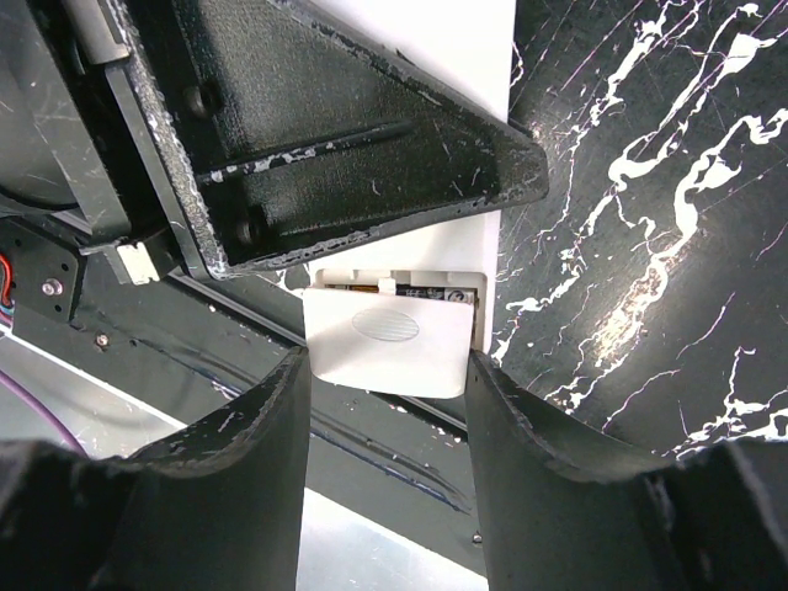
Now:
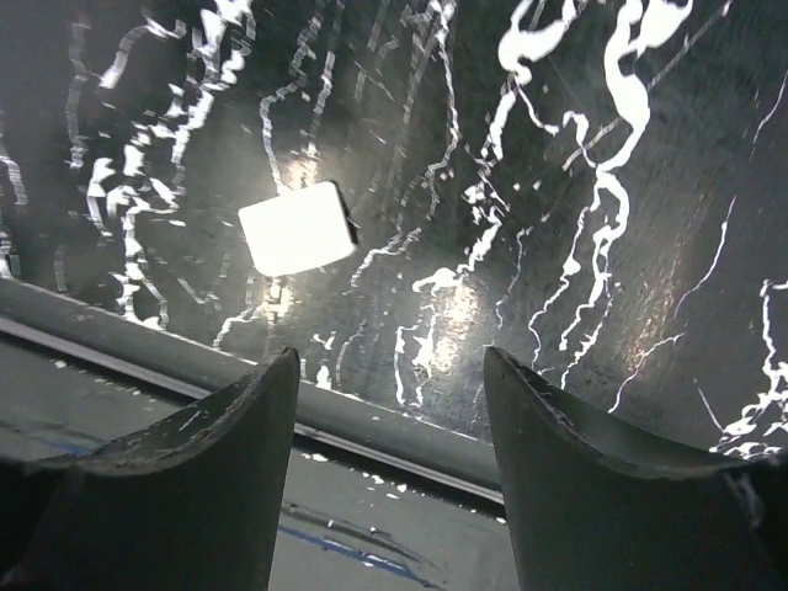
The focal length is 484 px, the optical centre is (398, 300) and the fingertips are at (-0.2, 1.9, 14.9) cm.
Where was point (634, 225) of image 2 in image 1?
[666, 296]
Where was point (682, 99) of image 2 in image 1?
[718, 225]
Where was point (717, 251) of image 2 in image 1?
[714, 323]
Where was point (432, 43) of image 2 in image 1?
[567, 152]
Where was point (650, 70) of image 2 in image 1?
[703, 203]
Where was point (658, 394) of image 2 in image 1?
[651, 406]
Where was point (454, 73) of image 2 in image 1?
[576, 174]
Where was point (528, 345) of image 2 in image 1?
[575, 358]
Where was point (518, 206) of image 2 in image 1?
[594, 268]
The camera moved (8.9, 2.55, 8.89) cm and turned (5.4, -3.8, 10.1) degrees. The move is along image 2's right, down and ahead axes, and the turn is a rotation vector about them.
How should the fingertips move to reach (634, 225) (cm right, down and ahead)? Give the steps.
Same point in image 1: (666, 296)
Lens distortion: small
Without the rotation = (666, 296) rotated by (-5.4, 3.8, -10.1) degrees = (708, 290)
Disparity in x = 708 - 634 = 74 px
Pixels from centre = 708 - 398 = 310 px
Depth = (focal length × move right - pixels from centre × move ahead) / disparity = (484 × 8.9 - 310 × 8.89) / 74 = (4307.6 - 2755.9) / 74 = 1551.7 / 74 = 21.0 cm
Right of the camera = (x - centre x) × depth / focal length = (634 - 398) × 21.0 / 484 = 10.2 cm
Down from the camera = (y - centre y) × depth / focal length = (225 - 300) × 21.0 / 484 = -3.3 cm
From the fingertips = (right, down, depth) - fingertips = (10.2, -3.3, 21.0) - (-0.2, 1.9, 14.9) = (10.4, -5.2, 6.1) cm
Between the fingers? no
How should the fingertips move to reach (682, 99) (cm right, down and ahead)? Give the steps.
Same point in image 1: (718, 225)
Lens distortion: small
Without the rotation = (718, 225) rotated by (-5.4, 3.8, -10.1) degrees = (745, 209)
Disparity in y = 209 - 99 = 110 px
Pixels from centre = 209 - 300 = -91 px
Depth = (focal length × move down - pixels from centre × move ahead) / disparity = (484 × 2.55 - (-91) × 8.89) / 110 = (1234.2 - (-808.99)) / 110 = 2043.19 / 110 = 18.6 cm
Right of the camera ≈ 11.1 cm
Down from the camera ≈ -7.8 cm
From the fingertips = (right, down, depth) - fingertips = (11.1, -7.8, 18.6) - (-0.2, 1.9, 14.9) = (11.3, -9.7, 3.7) cm
Between the fingers? no
